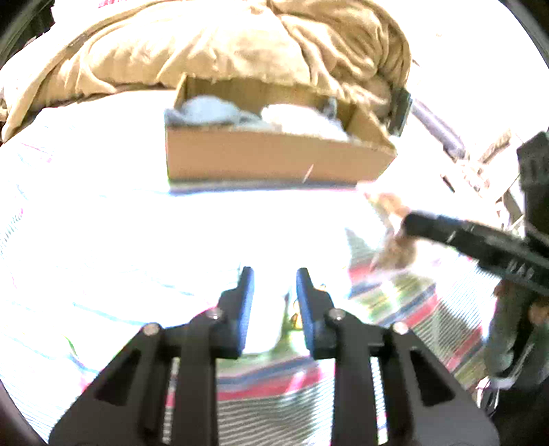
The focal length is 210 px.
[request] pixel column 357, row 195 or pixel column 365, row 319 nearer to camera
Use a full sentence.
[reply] Looking at pixel column 357, row 195 and pixel column 365, row 319, the camera sits closer to pixel column 365, row 319.
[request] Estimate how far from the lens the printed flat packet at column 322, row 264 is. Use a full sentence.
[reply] From the viewpoint of this photo, the printed flat packet at column 322, row 264 is 6.3 in away.
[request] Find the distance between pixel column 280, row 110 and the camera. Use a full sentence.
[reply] The distance from the camera to pixel column 280, row 110 is 9.5 in.
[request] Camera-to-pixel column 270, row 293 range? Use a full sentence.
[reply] The distance from the camera to pixel column 270, row 293 is 4.9 in.
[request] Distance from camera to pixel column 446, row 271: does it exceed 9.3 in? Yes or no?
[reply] no
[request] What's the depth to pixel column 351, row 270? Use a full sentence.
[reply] The distance from the camera to pixel column 351, row 270 is 7.6 in.
